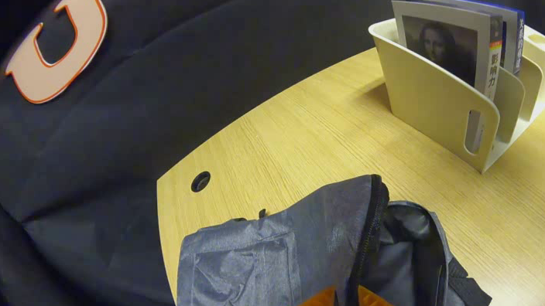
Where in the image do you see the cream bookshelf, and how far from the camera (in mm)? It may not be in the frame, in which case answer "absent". (444, 103), 262 mm
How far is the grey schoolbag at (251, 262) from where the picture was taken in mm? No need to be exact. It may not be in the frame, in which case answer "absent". 303 mm
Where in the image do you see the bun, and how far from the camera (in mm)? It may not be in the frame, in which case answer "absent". absent
